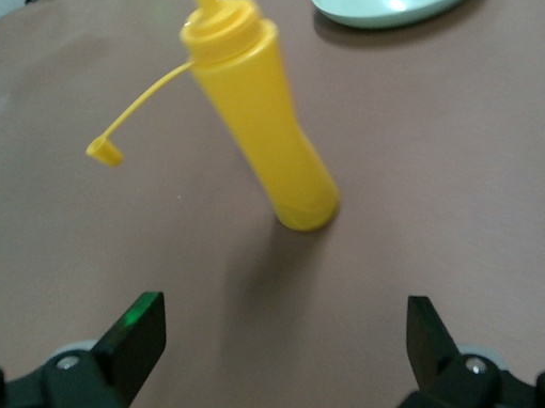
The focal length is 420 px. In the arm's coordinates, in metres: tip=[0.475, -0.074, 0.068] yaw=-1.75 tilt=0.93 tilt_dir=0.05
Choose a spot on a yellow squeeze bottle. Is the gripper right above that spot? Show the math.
Yellow squeeze bottle: at (232, 44)
Going straight down, the gripper lands at: (338, 363)
Error right in the picture ≈ -0.007 m
Error up in the picture ≈ 0.094 m
Picture right, in the arm's axes = (cos(yaw), sin(yaw)) = (cos(-1.75), sin(-1.75)) = (-0.178, -0.984)
Picture up, in the arm's axes = (-sin(yaw), cos(yaw)) = (0.984, -0.178)
Move = error right * picture right + error up * picture up = -0.007 * (-0.178, -0.984) + 0.094 * (0.984, -0.178) = (0.094, -0.010) m
Goal = tip + move = (0.475, -0.074) + (0.094, -0.010) = (0.569, -0.084) m
Distance to move = sqrt(0.094^2 + (-0.010)^2) = 0.095 m
Lined up (within 0.02 m)? 0.095 >= 0.02, so no
